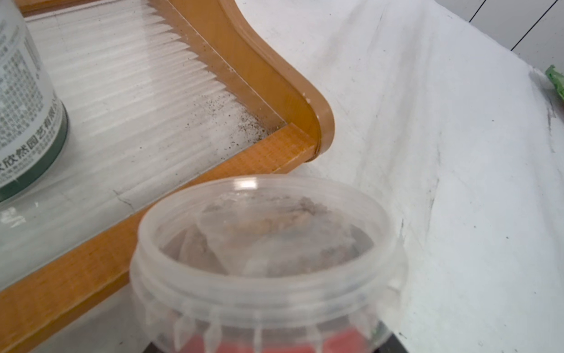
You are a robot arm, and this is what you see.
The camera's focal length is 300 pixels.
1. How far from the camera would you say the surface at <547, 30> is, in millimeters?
I'd say 351 millimeters.
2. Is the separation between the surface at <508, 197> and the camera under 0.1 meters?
no
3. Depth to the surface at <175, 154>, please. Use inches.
5.8 inches.
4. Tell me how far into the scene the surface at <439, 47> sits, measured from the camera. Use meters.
That's 0.285 meters.
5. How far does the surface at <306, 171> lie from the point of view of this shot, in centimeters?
I'd say 16.9 centimeters.
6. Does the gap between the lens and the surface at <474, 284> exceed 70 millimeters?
yes
